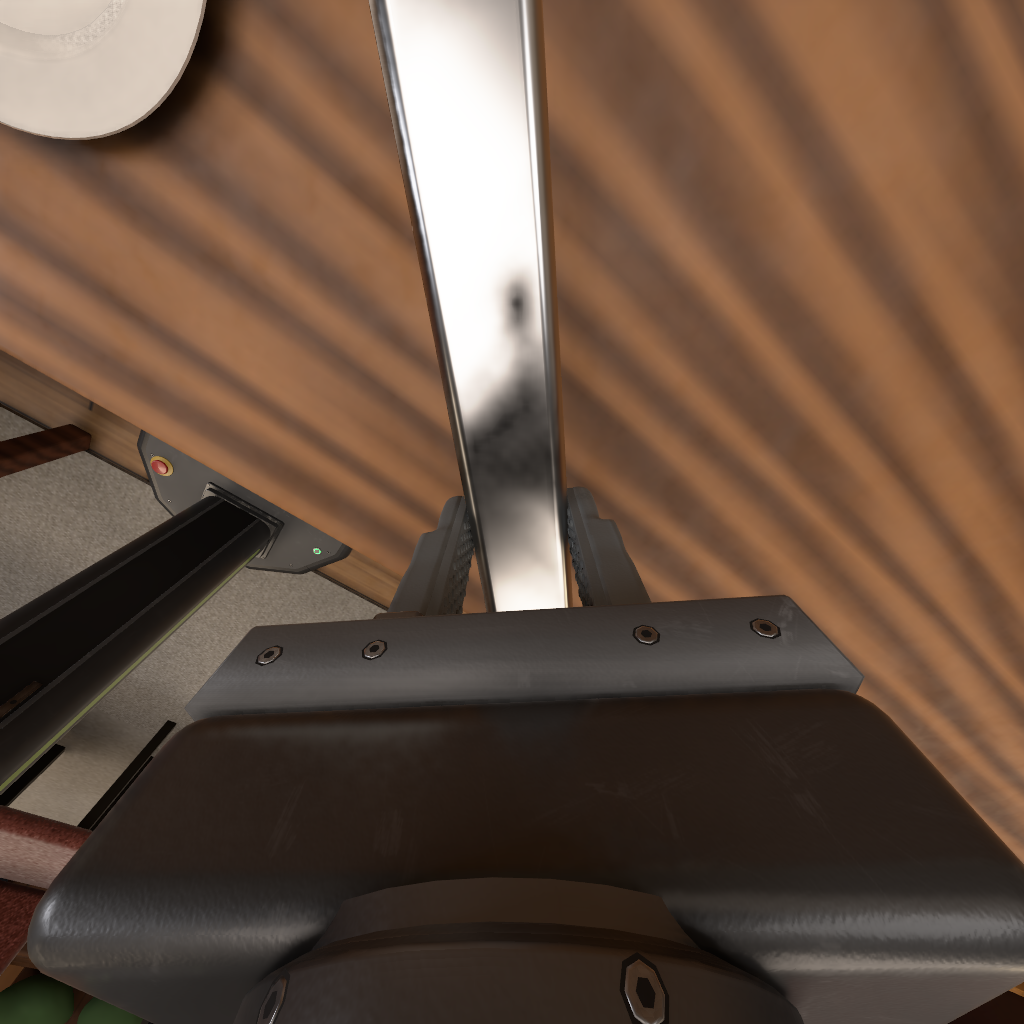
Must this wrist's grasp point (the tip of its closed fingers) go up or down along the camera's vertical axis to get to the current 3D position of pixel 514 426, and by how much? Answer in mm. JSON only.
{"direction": "up", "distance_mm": 29}

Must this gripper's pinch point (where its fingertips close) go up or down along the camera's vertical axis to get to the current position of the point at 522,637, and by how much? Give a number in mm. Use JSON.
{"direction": "down", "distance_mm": 24}

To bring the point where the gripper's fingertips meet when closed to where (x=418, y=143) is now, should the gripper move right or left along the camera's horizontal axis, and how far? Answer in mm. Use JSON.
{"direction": "left", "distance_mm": 26}

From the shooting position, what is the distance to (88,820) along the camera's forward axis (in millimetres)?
1380

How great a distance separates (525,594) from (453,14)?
0.549ft

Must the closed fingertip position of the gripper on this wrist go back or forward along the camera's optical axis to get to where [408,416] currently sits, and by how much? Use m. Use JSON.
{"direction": "forward", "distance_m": 0.130}

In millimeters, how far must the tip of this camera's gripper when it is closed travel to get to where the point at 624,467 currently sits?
175

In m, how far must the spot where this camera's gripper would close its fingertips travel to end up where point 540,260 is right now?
0.091

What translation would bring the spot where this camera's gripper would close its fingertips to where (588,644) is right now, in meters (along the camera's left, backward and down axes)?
(-0.011, 0.096, 0.024)

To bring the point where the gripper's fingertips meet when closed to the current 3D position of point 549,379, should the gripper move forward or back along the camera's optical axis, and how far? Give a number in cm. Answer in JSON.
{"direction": "back", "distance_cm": 4.3}

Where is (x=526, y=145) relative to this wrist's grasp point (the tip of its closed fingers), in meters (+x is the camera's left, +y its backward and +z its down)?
(-0.001, 0.070, -0.092)

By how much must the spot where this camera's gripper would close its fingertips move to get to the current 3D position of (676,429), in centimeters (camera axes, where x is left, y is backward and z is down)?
(-12.5, -13.0, -6.4)

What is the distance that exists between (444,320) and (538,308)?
0.093 ft

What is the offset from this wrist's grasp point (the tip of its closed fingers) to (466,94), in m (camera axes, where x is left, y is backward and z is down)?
(0.014, 0.074, -0.100)

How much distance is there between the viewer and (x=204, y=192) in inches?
9.09

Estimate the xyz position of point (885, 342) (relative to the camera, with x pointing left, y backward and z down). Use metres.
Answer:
(-0.260, -0.262, -0.118)

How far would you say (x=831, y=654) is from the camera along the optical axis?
0.200 ft

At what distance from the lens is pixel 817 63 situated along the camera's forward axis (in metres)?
0.200

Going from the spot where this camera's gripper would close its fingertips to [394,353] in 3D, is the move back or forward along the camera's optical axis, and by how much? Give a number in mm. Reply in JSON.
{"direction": "forward", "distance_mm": 108}
